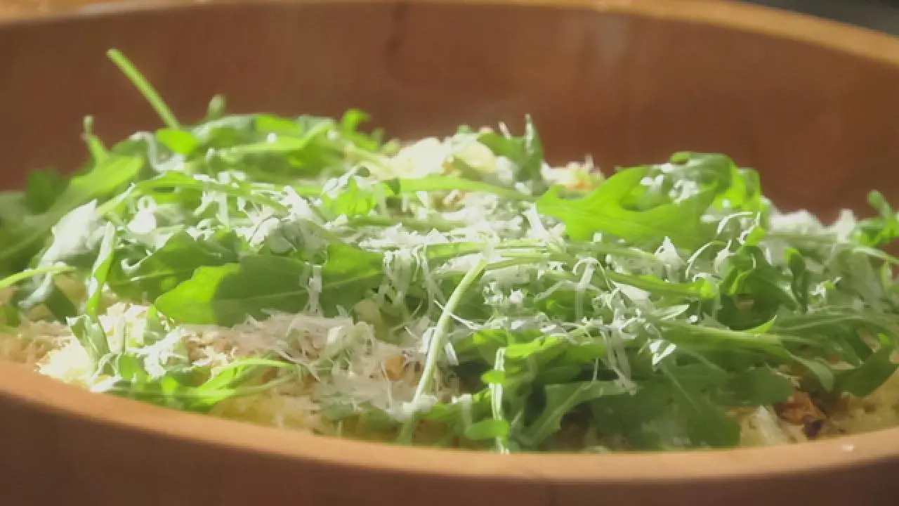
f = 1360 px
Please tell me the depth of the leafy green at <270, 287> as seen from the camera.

It's roughly 15.4 inches from the lens.

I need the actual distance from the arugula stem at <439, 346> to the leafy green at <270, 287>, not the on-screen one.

2.1 inches

